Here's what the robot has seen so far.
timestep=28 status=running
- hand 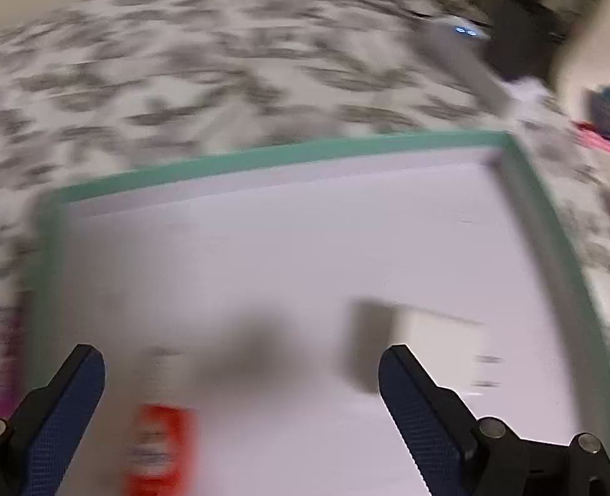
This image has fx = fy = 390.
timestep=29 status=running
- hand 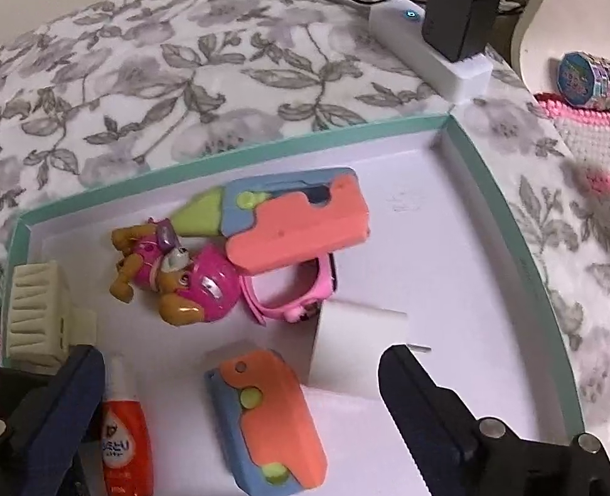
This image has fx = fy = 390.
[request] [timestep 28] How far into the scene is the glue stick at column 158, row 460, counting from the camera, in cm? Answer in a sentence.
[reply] By my estimate, the glue stick at column 158, row 460 is 13.5 centimetres from the camera.
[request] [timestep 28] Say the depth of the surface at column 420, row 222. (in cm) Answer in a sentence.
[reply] By my estimate, the surface at column 420, row 222 is 21.9 centimetres from the camera.
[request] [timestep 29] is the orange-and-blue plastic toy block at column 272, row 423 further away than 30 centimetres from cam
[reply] No.
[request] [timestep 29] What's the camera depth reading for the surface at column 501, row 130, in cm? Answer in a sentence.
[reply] The surface at column 501, row 130 has a depth from the camera of 26.1 centimetres.
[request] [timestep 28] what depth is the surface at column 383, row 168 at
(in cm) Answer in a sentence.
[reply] The range from the camera to the surface at column 383, row 168 is 22.9 centimetres.
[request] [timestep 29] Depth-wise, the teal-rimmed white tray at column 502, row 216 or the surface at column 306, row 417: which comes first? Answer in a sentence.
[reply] Between the teal-rimmed white tray at column 502, row 216 and the surface at column 306, row 417, the lens is nearest to the surface at column 306, row 417.
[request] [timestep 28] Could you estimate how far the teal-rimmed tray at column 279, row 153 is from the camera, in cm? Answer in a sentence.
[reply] Along the camera's viewing axis, the teal-rimmed tray at column 279, row 153 is 20.5 centimetres out.
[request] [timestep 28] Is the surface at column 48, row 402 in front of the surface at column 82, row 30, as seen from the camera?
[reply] Yes.
